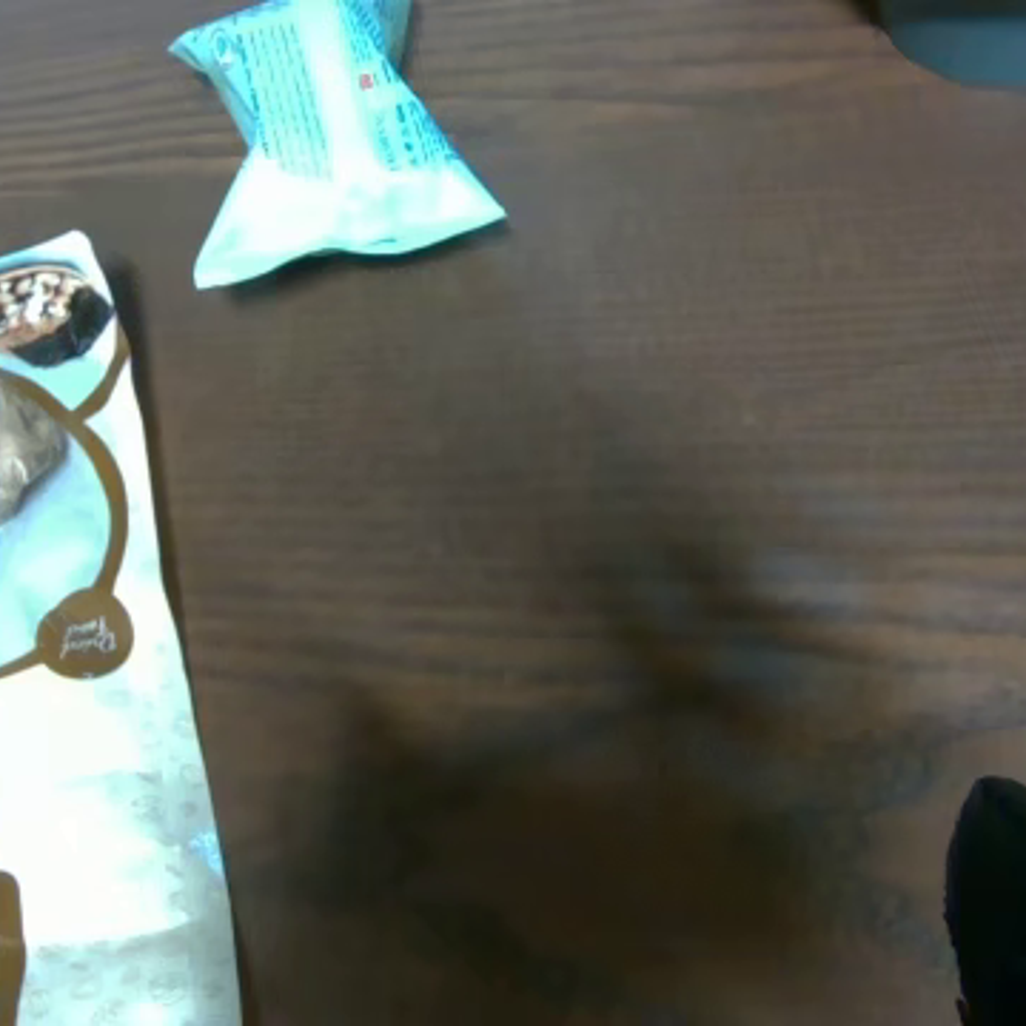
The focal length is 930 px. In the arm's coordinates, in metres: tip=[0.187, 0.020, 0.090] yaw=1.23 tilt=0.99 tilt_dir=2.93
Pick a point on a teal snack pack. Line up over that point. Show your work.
Teal snack pack: pixel (360, 183)
Spot straight below the gripper: (512, 939)
Gap right in the picture: about -0.030 m
Gap up in the picture: about 0.188 m
Picture right, in the arm's axes = (cos(yaw), sin(yaw)) = (cos(1.23), sin(1.23)) = (0.334, 0.942)
Picture up, in the arm's axes = (-sin(yaw), cos(yaw)) = (-0.942, 0.334)
Move = gap right * picture right + gap up * picture up = -0.030 * (0.334, 0.942) + 0.188 * (-0.942, 0.334) = (-0.187, 0.035) m
Target = tip + move = (0.187, 0.020) + (-0.187, 0.035) = (0.000, 0.055) m
Length of the move = sqrt((-0.187)^2 + 0.035^2) = 0.190 m
Lined up before the move (within 0.02 m)? 0.190 >= 0.02, so no
